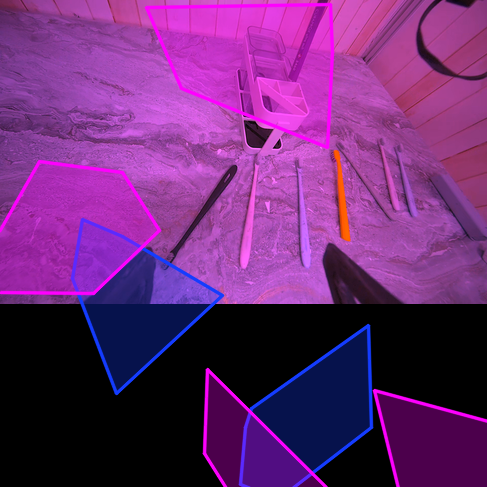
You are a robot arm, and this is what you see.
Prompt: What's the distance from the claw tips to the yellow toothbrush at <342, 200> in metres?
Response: 0.308

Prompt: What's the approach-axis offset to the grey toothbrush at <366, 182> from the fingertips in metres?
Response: 0.244

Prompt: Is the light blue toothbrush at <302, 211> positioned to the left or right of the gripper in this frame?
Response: right

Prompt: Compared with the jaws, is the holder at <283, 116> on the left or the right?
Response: right

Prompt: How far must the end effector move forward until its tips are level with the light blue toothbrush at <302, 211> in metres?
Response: 0.167

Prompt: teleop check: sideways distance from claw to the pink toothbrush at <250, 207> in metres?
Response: right 0.019

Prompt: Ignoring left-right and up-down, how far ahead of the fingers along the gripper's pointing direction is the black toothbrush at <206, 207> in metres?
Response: 0.146

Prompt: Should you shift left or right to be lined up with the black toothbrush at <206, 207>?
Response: left

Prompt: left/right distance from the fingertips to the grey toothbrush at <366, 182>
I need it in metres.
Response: right 0.278

